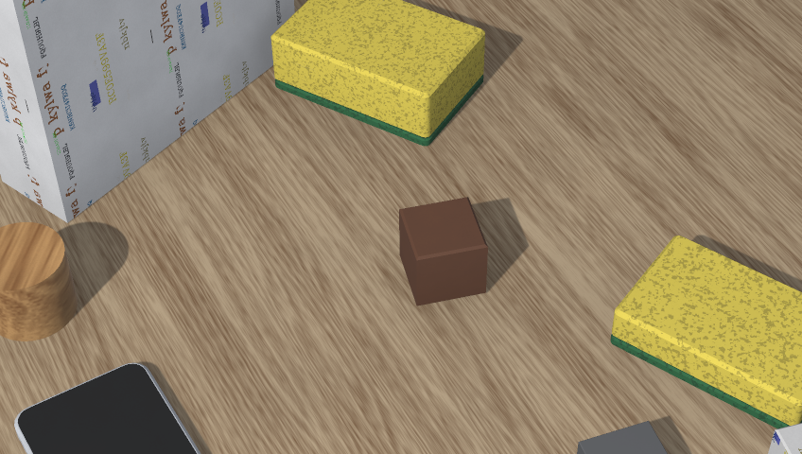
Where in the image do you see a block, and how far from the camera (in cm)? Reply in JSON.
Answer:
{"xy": [443, 251], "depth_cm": 77.6}

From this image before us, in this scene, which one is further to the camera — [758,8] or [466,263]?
[758,8]

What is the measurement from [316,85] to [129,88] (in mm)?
121

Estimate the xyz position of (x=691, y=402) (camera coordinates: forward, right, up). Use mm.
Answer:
(755, 146, -88)

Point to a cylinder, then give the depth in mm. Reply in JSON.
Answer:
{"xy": [34, 282], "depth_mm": 761}

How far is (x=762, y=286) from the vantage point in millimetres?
773

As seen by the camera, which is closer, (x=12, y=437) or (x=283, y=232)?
(x=12, y=437)

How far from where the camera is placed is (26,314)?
30.39 inches

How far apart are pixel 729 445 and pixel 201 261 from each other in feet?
0.979

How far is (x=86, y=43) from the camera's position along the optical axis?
79.0 cm

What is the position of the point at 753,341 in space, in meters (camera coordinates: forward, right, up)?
(0.747, 0.175, -0.057)

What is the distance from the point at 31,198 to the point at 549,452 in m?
0.334

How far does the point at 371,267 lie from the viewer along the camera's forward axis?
82.1 centimetres

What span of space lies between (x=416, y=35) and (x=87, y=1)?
209 mm

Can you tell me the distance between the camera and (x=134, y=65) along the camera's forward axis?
32.71 inches

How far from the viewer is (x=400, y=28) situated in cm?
90.0

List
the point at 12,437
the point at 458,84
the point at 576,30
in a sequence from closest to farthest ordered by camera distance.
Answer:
1. the point at 12,437
2. the point at 458,84
3. the point at 576,30

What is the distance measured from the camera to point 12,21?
0.746m

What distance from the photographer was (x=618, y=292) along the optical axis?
31.74 inches
